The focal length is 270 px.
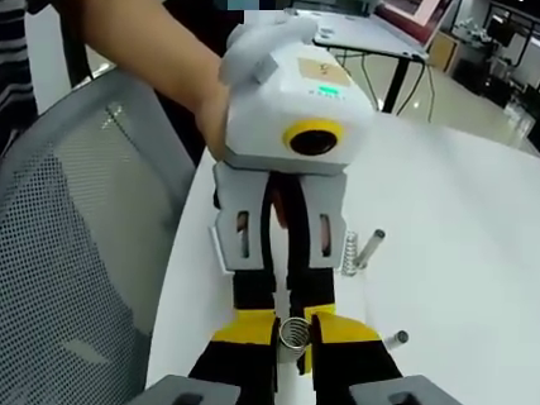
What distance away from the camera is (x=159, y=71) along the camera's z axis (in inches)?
7.40

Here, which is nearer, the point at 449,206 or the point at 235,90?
the point at 235,90

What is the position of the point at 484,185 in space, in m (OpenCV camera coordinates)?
(0.432, -0.034, 0.413)

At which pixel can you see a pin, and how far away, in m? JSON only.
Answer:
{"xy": [373, 246], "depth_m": 0.246}

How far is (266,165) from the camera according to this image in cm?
14.6

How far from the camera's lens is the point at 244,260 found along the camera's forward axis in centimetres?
14.4

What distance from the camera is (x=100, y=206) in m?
0.225

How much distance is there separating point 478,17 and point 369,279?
5755mm

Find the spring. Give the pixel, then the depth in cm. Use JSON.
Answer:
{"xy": [291, 334], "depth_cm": 11.7}

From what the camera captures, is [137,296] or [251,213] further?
[137,296]

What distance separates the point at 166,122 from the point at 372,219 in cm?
30.1

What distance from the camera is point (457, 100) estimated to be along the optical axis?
9.592 ft

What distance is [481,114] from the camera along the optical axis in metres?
2.767

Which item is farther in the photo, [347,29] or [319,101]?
[347,29]

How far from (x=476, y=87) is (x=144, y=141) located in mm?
5225

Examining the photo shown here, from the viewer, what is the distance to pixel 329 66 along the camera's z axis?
111 millimetres

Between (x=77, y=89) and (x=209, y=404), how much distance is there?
275 millimetres

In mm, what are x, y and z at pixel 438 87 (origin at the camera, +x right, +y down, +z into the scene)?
(2452, -1696, 3123)

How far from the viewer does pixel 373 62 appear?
9.962ft
